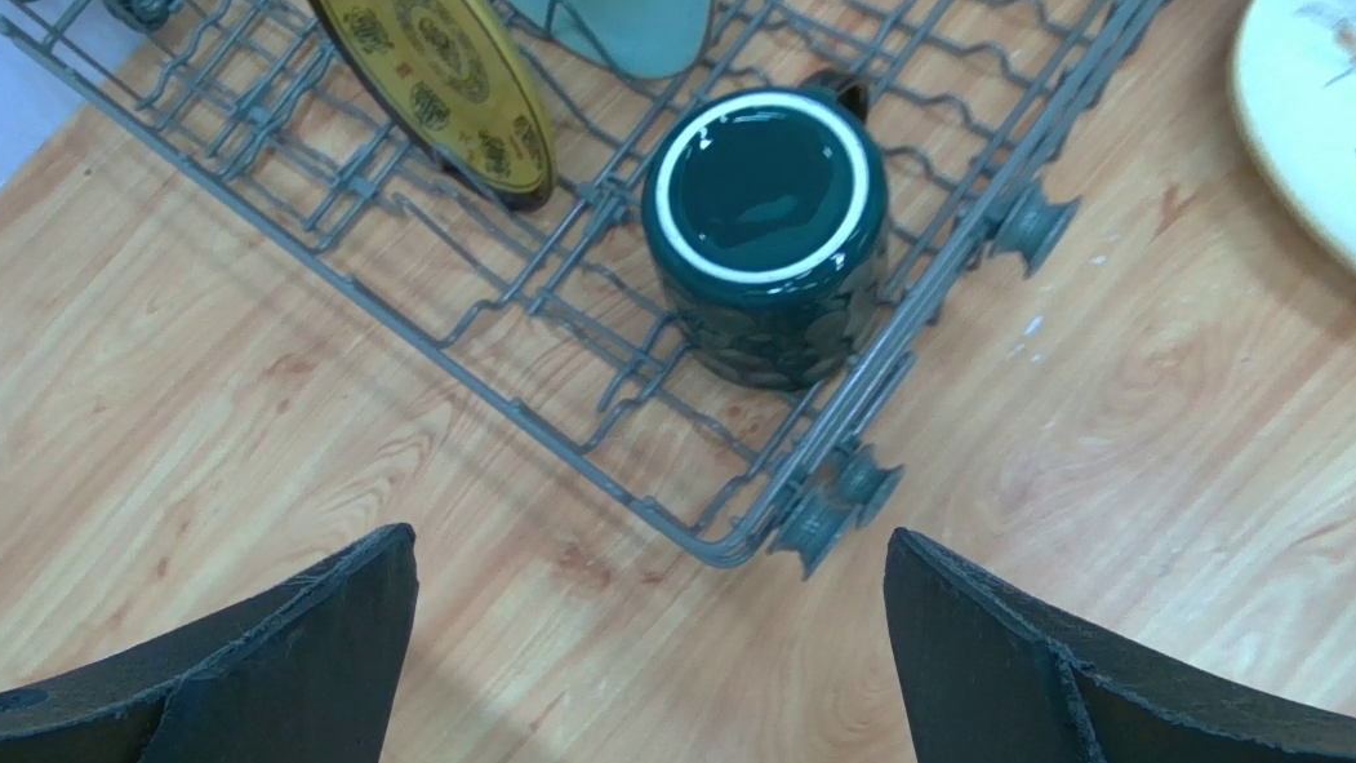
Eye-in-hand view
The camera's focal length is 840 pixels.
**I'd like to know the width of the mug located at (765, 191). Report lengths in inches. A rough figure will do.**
3 in.

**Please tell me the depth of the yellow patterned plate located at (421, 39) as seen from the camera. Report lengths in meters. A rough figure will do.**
0.36 m.

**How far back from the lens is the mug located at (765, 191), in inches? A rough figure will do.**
11 in.

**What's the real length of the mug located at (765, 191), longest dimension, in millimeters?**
114 mm.

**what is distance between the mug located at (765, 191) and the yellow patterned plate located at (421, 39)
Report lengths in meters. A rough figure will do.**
0.19 m.

